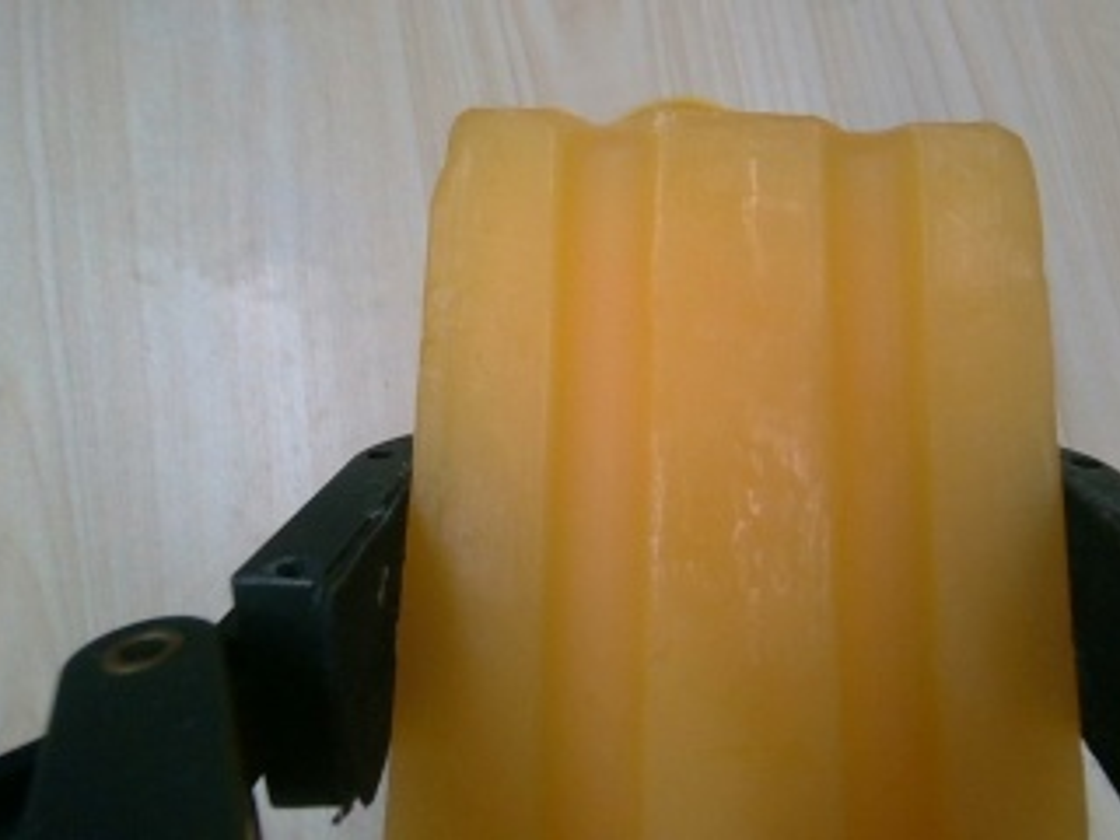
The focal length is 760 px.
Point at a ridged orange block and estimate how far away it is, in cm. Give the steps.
Pixel: (740, 642)
Edge pixels: (418, 472), (1055, 472)
Span in the image = 1055 - 418 = 637 px
Real span ≈ 6.5 cm
Distance = focal length · real span / span in the image = 760 · 6.5 / 637 = 7.8 cm
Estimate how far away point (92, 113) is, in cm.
22.5
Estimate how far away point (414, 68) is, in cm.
23.6
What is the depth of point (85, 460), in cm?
20.7
